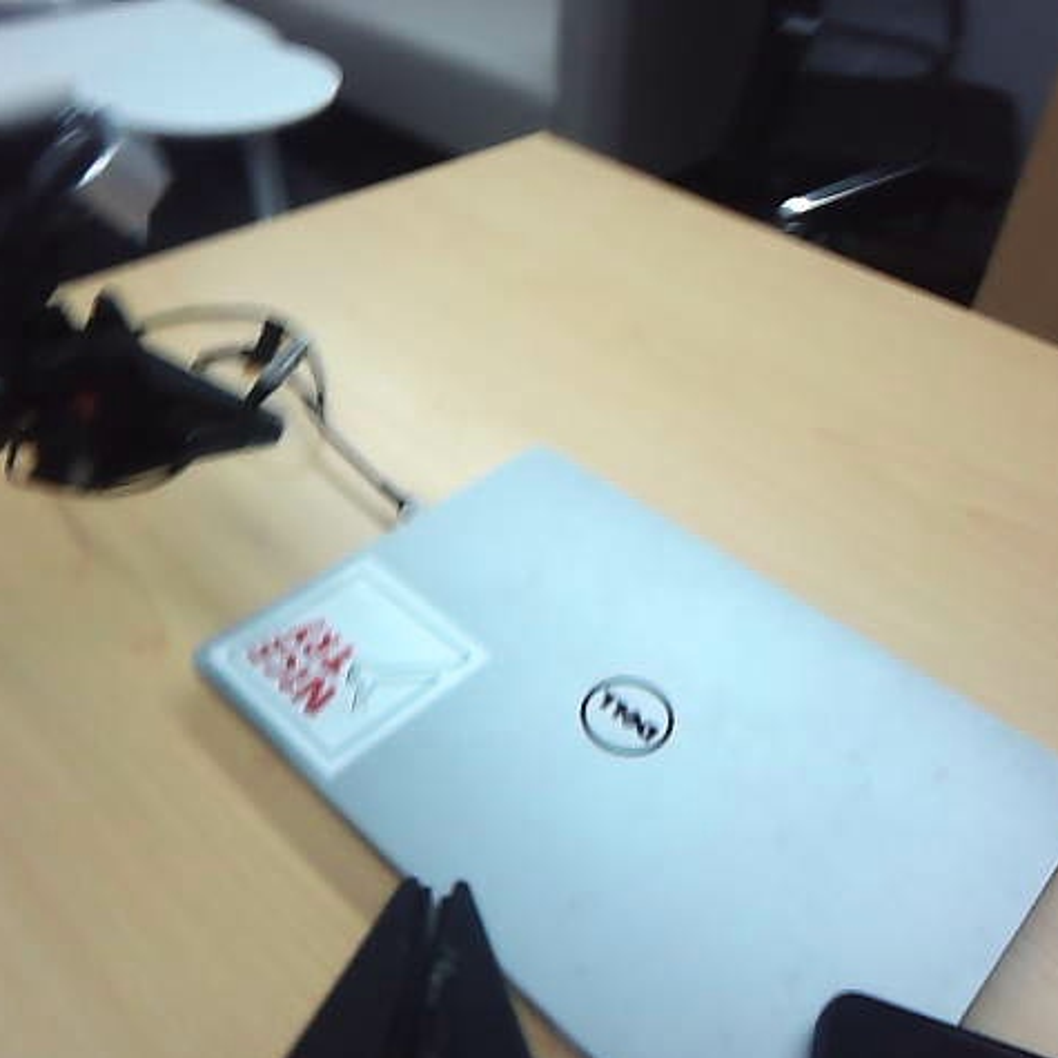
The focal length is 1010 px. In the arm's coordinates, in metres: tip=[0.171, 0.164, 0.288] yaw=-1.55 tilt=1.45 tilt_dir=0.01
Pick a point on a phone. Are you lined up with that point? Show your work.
Phone: pixel (923, 1036)
Spot straight below the gripper: below the picture
Error right in the picture ≈ 0.153 m
Error up in the picture ≈ 0.107 m
Picture right, in the arm's axes = (cos(yaw), sin(yaw)) = (cos(-1.55), sin(-1.55)) = (0.021, -1.000)
Picture up, in the arm's axes = (-sin(yaw), cos(yaw)) = (1.000, 0.021)
Move = error right × picture right + error up × picture up = 0.153 × (0.021, -1.000) + 0.107 × (1.000, 0.021) = (0.110, -0.151) m
New position = tip + move = (0.171, 0.164) + (0.110, -0.151) = (0.281, 0.013) m
Distance to move = √(0.110² + (-0.151)²) = 0.187 m
Lined up (within 0.02 m)? 0.187 ≥ 0.02, so no
